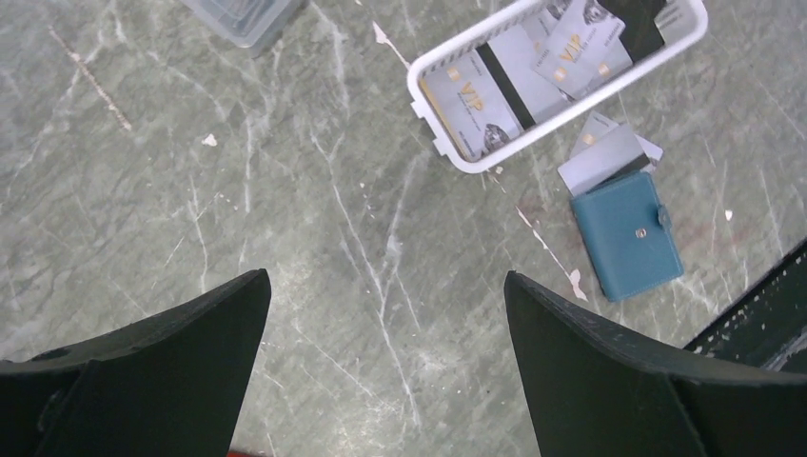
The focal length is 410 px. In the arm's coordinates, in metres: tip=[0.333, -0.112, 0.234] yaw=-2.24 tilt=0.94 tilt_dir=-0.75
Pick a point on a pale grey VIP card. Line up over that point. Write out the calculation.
Pale grey VIP card: at (598, 162)
Spot straight below the gripper: (369, 261)
Error right in the image ~ 0.217 m
Error up in the image ~ 0.098 m
Image right, in the arm's axes = (cos(yaw), sin(yaw)) = (cos(-2.24), sin(-2.24)) = (-0.620, -0.784)
Image up, in the arm's axes = (-sin(yaw), cos(yaw)) = (0.784, -0.620)
Move = error right * image right + error up * image up = 0.217 * (-0.620, -0.784) + 0.098 * (0.784, -0.620) = (-0.058, -0.231) m
New position = tip + move = (0.333, -0.112) + (-0.058, -0.231) = (0.275, -0.343) m
Distance to move = sqrt((-0.058)**2 + (-0.231)**2) = 0.238 m
Lined up before moving (within 0.02 m)? 0.238 >= 0.02, so no
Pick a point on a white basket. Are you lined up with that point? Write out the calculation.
White basket: at (687, 32)
Spot straight below the gripper: (369, 261)
Error right in the image ~ 0.284 m
Error up in the image ~ 0.212 m
Image right, in the arm's axes = (cos(yaw), sin(yaw)) = (cos(-2.24), sin(-2.24)) = (-0.620, -0.784)
Image up, in the arm's axes = (-sin(yaw), cos(yaw)) = (0.784, -0.620)
Move = error right * image right + error up * image up = 0.284 * (-0.620, -0.784) + 0.212 * (0.784, -0.620) = (-0.010, -0.354) m
New position = tip + move = (0.333, -0.112) + (-0.010, -0.354) = (0.323, -0.466) m
Distance to move = sqrt((-0.010)**2 + (-0.354)**2) = 0.354 m
Lined up (within 0.02 m)? 0.354 >= 0.02, so no
